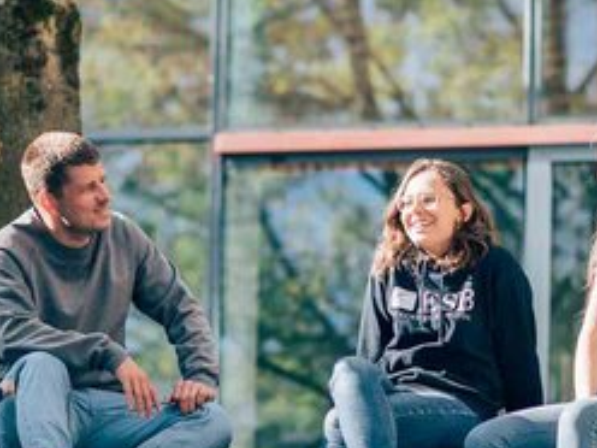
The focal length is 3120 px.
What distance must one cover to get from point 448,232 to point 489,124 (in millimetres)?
7087

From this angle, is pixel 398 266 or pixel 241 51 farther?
pixel 241 51

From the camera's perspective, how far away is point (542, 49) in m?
16.7

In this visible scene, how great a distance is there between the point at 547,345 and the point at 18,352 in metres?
6.89

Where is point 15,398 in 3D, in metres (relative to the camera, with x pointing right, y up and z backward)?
(-0.88, -0.54, -9.67)

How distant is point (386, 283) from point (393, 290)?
6 centimetres

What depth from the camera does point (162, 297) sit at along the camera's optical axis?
33.8 feet

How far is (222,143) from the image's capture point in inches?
672

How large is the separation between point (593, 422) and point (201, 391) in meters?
1.42

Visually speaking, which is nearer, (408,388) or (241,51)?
(408,388)

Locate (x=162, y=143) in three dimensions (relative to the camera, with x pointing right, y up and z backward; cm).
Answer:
(-75, 45, -1725)

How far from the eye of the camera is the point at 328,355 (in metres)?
16.7

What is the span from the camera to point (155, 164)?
56.6ft

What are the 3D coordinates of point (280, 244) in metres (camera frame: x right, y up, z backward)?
(-0.10, -0.11, -17.00)

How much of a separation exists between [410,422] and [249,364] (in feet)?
24.2

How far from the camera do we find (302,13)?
17.1 m

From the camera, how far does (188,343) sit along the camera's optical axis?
10.2 m

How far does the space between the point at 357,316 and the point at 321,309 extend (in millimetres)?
315

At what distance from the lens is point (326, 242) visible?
16.9m

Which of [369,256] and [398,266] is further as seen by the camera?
[369,256]

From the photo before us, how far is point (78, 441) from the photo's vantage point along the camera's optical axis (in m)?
9.81
